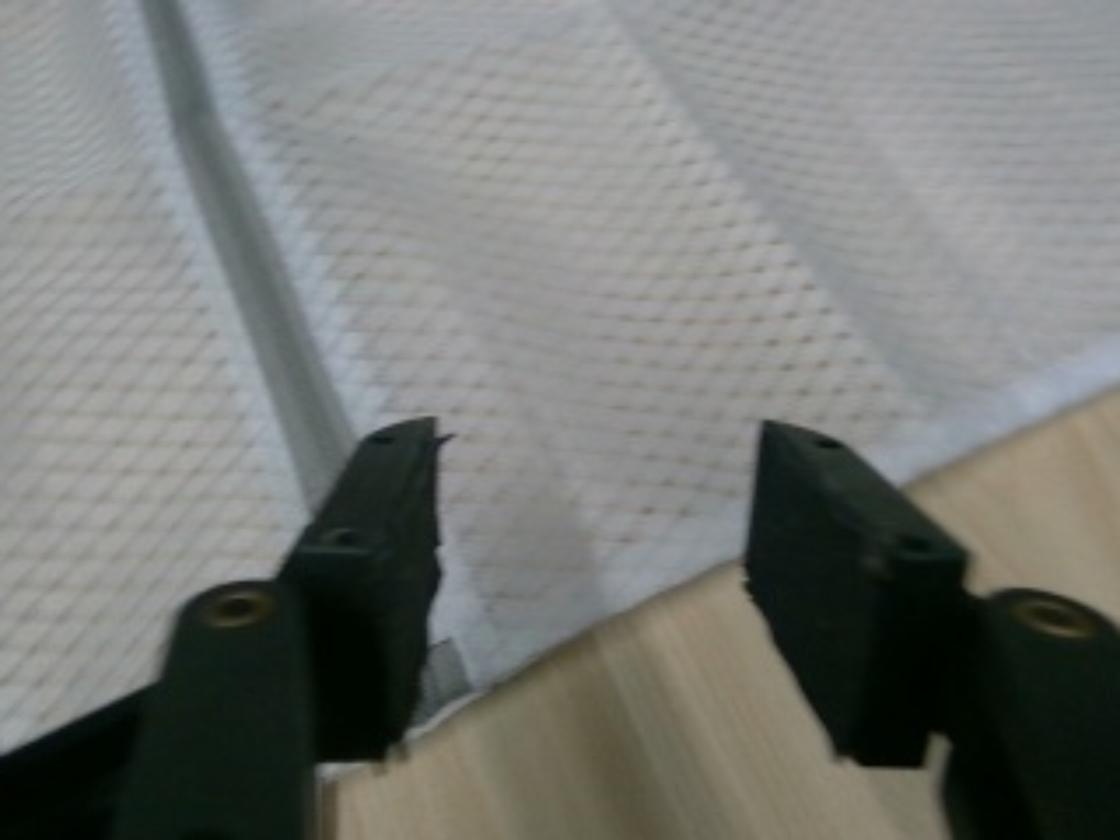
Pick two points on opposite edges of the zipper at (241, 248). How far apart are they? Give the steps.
Physical size ≈ 1.4 cm
Opposite edges: (218, 257), (271, 237)
Size in pixels = sqrt((271 - 218)^2 + (257 - 237)^2) = 57 px
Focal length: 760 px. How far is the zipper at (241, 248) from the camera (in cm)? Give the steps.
Distance from the camera = focal length * physical size / size in pixels = 760 * 1.4 / 57 = 18.7 cm
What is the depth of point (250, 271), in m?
0.18
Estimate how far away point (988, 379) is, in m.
0.17
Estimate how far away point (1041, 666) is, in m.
0.06
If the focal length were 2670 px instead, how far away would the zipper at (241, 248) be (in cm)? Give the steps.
Distance from the camera = focal length * physical size / size in pixels = 2670 * 1.4 / 57 = 65.6 cm
